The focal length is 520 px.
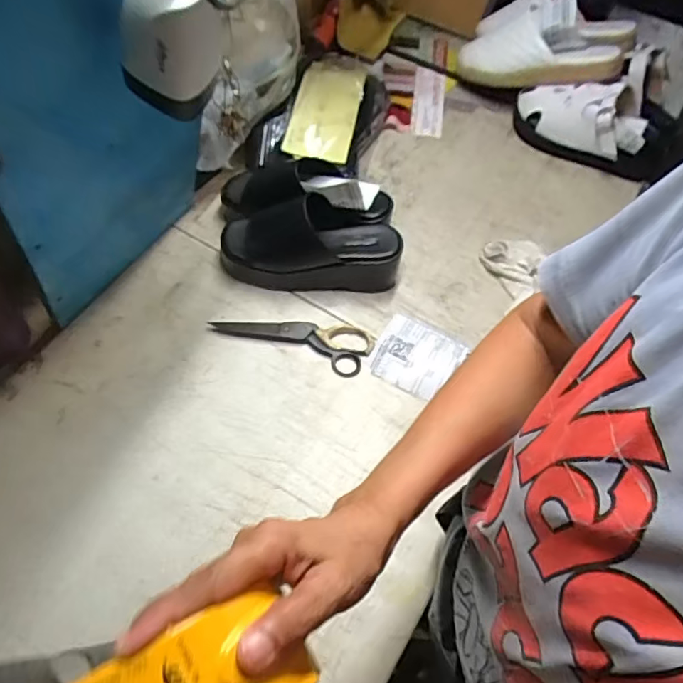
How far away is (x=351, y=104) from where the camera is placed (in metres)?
0.820

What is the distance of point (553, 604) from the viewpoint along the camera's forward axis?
24.7cm

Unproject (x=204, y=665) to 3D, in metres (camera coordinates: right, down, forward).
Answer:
(-0.058, 0.137, 0.207)

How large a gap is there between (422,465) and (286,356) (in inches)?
14.00

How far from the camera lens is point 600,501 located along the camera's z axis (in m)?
0.229

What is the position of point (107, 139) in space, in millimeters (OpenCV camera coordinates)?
(-204, -174, 463)

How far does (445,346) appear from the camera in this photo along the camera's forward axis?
669mm

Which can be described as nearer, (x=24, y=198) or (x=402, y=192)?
(x=24, y=198)

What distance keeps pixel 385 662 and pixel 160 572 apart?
0.813 ft

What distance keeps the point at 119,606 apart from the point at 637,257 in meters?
0.536

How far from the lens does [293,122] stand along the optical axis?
76.6 cm

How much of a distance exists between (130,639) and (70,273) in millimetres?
453

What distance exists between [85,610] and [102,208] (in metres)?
0.413

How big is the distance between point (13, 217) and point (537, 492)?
1.413ft

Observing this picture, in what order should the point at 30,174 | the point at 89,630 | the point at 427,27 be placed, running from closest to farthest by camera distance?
the point at 30,174
the point at 89,630
the point at 427,27

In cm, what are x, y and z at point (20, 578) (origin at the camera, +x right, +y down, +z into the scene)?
(-33.4, 24.7, 51.0)

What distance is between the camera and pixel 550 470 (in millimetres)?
261

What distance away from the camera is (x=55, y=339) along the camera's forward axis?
2.121 feet

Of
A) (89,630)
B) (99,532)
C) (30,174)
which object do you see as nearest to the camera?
(30,174)

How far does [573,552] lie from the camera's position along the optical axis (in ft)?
0.787

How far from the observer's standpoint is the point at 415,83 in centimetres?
95.7

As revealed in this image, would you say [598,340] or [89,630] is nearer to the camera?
[598,340]

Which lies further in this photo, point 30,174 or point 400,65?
point 400,65
